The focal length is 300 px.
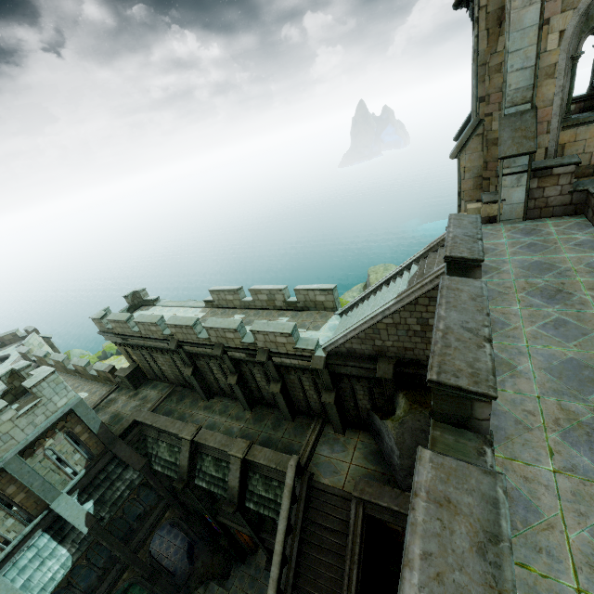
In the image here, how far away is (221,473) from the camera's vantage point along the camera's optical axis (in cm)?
1547

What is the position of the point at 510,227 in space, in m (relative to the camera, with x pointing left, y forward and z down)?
(-6.94, 9.67, -2.25)

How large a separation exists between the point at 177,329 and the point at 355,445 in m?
11.0

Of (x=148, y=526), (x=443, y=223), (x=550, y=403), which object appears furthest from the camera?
(x=443, y=223)

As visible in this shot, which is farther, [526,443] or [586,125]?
[586,125]

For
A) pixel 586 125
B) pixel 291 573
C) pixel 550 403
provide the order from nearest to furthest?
pixel 550 403, pixel 586 125, pixel 291 573

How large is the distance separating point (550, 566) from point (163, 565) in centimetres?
2507

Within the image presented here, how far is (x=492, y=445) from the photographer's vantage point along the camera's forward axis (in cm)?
347

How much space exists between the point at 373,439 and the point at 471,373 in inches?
490

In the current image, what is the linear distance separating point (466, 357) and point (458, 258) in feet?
8.92

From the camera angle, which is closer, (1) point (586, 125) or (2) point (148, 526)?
(1) point (586, 125)

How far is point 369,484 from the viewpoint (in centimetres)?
1170

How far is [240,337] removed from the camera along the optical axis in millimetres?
14406

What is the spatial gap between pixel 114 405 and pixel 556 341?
24741 millimetres

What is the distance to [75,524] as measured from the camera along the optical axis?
1470 cm

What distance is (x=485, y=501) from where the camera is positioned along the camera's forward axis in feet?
7.62

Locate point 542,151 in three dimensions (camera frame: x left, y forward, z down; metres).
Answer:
(-7.53, 9.11, -4.46)

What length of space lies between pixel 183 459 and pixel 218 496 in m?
3.73

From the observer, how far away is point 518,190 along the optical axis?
9.46 meters

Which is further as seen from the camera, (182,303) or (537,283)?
(182,303)

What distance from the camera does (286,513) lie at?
12.1 meters

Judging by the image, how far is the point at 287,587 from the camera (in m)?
12.1

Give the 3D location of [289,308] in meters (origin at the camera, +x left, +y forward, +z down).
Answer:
(0.44, 16.75, 0.65)
